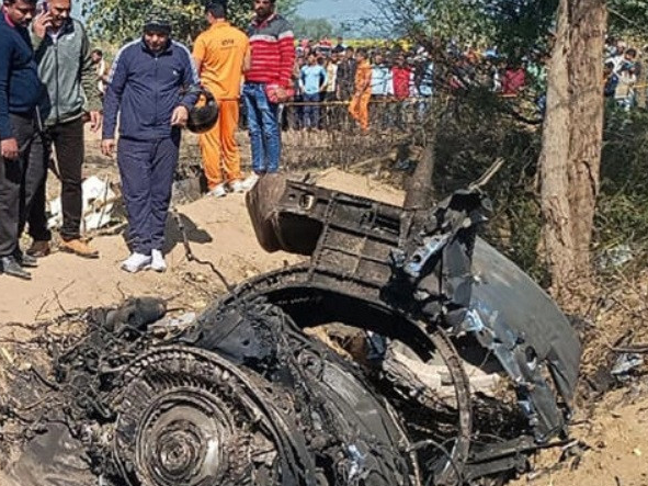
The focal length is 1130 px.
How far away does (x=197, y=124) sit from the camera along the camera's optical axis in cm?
882

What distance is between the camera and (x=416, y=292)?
5090mm

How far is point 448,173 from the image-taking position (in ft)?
39.4

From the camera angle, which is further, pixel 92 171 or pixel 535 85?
pixel 92 171

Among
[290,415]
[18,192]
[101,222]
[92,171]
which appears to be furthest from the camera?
[92,171]

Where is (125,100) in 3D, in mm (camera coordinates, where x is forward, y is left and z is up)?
(8442, 1497, 1079)

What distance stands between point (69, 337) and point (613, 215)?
568cm

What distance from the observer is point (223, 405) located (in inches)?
191

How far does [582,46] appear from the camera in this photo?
7410mm

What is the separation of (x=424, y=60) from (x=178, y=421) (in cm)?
784

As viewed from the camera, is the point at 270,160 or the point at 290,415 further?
the point at 270,160

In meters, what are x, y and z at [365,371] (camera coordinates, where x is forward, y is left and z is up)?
(6.89, -0.25, -0.78)

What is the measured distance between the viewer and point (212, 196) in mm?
10967

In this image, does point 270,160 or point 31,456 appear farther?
point 270,160

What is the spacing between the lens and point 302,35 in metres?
35.4

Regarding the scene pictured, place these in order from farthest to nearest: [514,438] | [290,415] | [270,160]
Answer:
[270,160]
[514,438]
[290,415]

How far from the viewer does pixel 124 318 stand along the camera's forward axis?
6442 millimetres

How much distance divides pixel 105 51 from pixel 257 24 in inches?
426

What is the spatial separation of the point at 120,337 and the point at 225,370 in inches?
63.6

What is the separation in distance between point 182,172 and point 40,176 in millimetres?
6138

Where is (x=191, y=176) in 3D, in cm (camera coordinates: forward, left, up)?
(1338, 158, 80)

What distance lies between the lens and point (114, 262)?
8.67 m

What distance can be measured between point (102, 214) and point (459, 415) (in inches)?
210
